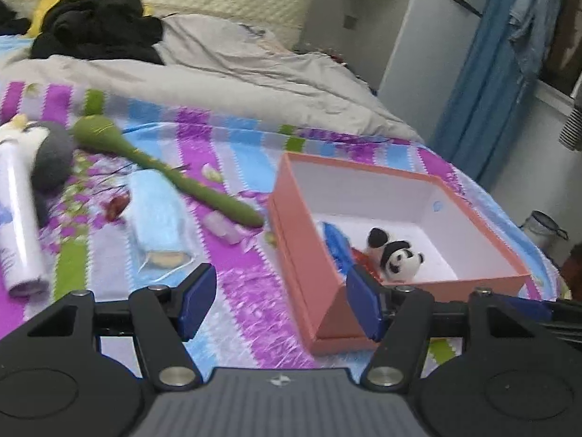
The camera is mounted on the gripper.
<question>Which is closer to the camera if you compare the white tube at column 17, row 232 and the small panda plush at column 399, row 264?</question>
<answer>The white tube, by the look of it.</answer>
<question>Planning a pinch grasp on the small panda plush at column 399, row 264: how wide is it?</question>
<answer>About 60 millimeters.</answer>
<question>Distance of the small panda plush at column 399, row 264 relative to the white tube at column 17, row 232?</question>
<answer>Around 527 millimeters.</answer>
